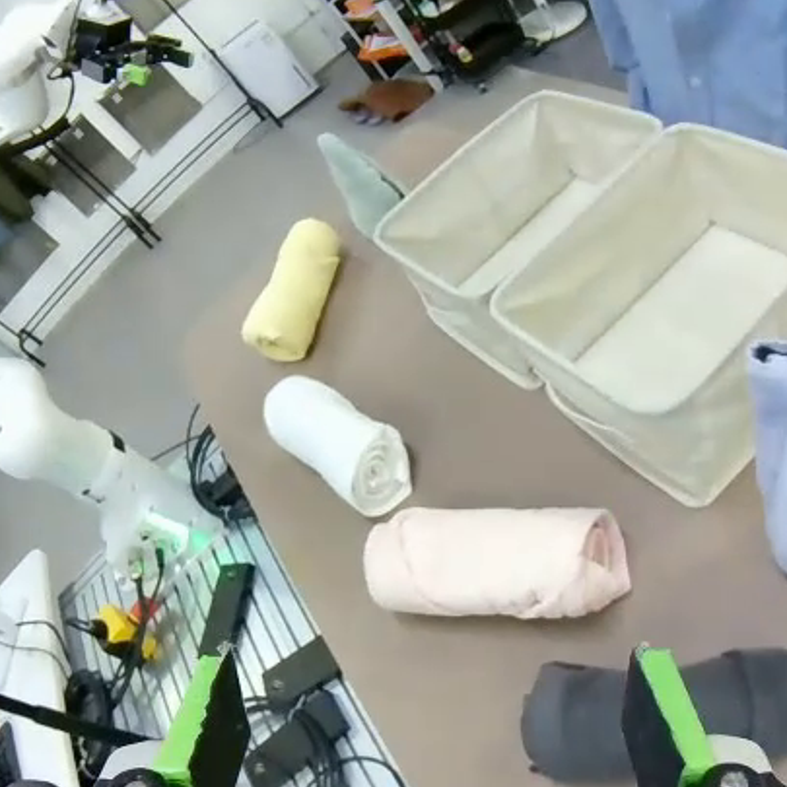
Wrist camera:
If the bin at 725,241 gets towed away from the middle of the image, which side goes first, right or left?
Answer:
Right
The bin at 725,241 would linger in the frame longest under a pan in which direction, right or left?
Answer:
Right
